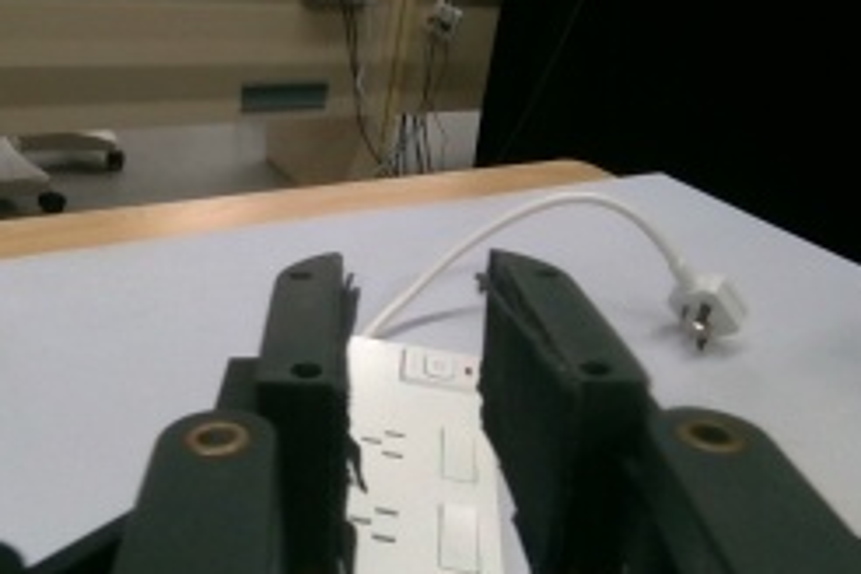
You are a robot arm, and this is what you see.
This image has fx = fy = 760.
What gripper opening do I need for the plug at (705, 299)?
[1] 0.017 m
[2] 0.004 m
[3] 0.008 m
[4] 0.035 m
[4] 0.035 m

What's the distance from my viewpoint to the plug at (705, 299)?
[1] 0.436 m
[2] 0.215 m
[1] 0.436 m

